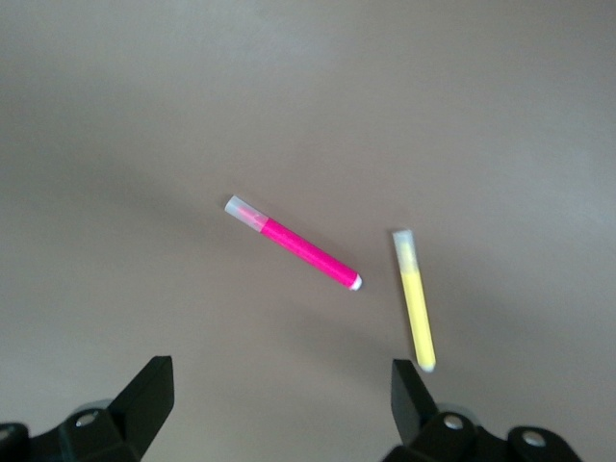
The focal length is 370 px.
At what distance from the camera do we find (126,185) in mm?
320

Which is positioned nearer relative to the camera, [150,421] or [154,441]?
[150,421]

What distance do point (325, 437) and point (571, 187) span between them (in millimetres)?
319

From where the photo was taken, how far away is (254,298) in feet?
1.111

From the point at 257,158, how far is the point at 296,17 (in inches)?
4.32

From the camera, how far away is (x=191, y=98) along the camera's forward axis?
299 mm

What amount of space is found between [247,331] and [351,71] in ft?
0.795

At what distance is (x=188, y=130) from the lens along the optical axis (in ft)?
1.001

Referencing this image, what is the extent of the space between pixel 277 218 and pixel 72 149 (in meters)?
0.185

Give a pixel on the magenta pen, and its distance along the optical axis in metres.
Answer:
(294, 244), 0.317 metres

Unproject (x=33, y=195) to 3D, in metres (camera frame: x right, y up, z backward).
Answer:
(-0.247, 0.033, -0.329)

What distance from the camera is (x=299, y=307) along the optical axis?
13.29 inches

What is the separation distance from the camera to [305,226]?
31.8 cm

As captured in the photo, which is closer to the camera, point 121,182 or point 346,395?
point 121,182

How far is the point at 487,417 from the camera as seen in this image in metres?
0.352

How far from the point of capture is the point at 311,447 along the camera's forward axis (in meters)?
0.375

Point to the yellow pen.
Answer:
(415, 301)

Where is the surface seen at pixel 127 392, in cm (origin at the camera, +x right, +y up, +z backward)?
(-6.0, -5.2, -12.1)

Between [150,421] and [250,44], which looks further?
[250,44]
